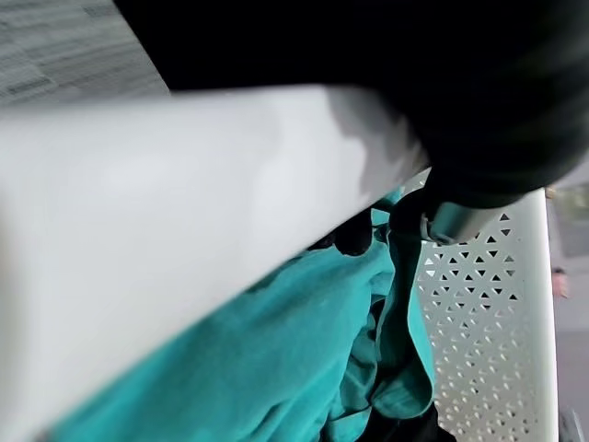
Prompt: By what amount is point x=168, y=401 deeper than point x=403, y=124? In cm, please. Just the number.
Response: 3.6

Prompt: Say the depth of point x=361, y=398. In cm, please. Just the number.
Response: 19.0

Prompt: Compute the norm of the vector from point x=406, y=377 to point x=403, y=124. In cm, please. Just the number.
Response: 18.1

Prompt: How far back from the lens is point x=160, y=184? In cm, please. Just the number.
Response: 4.4

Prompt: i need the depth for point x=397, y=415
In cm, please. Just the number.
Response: 19.4

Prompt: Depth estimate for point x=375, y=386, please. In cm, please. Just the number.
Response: 19.6

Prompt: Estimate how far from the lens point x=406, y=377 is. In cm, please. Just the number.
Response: 19.8

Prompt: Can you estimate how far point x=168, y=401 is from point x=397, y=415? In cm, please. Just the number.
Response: 15.3

